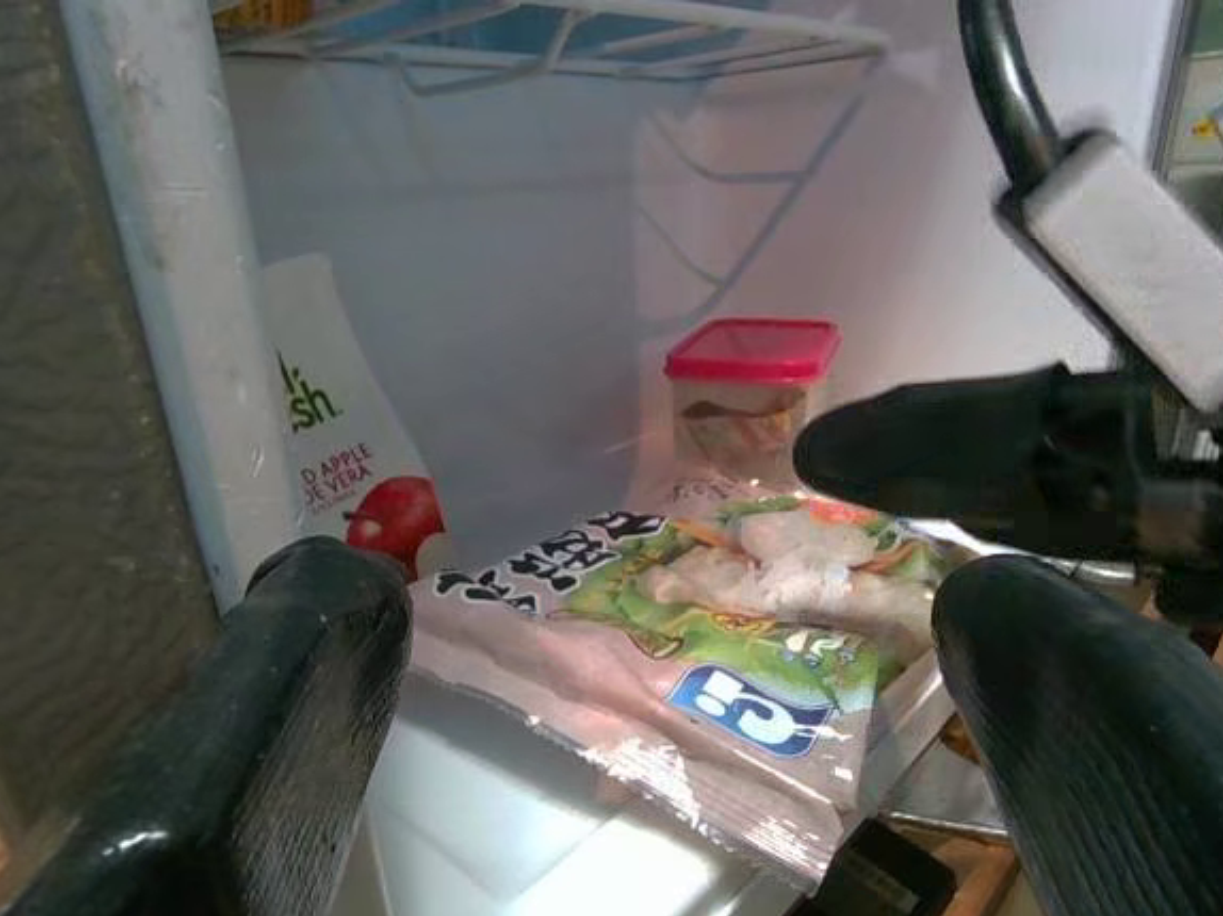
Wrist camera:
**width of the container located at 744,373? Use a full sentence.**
To grasp the container located at 744,373, the gripper must open about 6.5 cm.

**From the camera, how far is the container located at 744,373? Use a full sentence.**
The container located at 744,373 has a depth from the camera of 36.2 cm.

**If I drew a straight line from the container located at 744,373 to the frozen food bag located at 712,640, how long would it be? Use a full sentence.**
From the container located at 744,373 to the frozen food bag located at 712,640 it is 15.7 cm.

